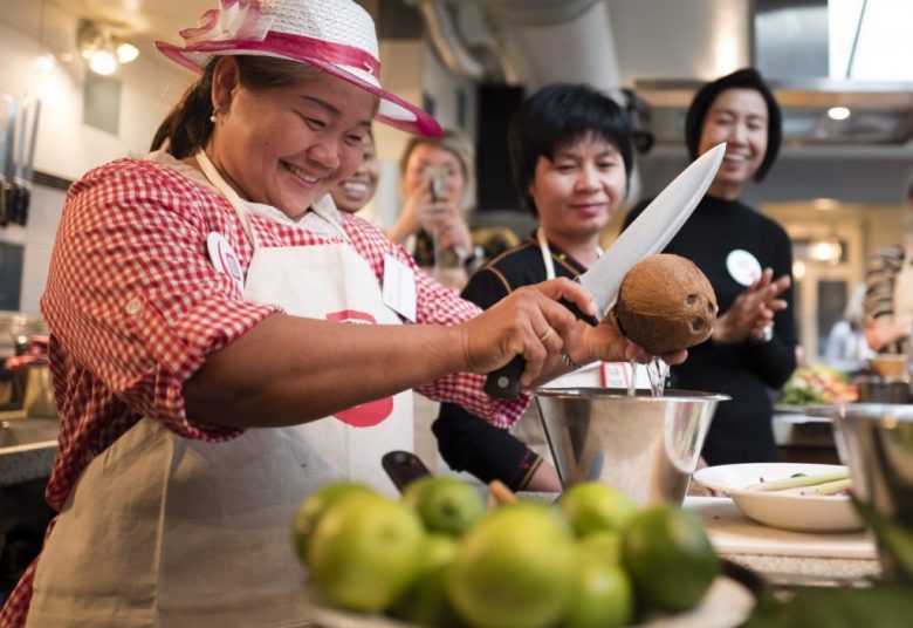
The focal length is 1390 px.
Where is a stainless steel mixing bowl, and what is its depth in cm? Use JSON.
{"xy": [627, 437], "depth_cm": 145.8}
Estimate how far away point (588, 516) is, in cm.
111.2
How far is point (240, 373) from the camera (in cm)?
143.4
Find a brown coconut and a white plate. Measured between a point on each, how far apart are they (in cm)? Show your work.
Brown coconut: at (666, 305), depth ≈ 153.3 cm
White plate: at (781, 502), depth ≈ 142.5 cm
Offset across the image ≈ 22.7 cm
Depth offset = 153.3 − 142.5 = 10.8 cm
Straight-line distance = √(offset across the image² + depth offset²) = √(22.7² + 10.8²) = 25.1 cm
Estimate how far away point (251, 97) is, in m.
1.733
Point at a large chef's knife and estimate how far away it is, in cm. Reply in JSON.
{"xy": [630, 251], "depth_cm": 163.2}
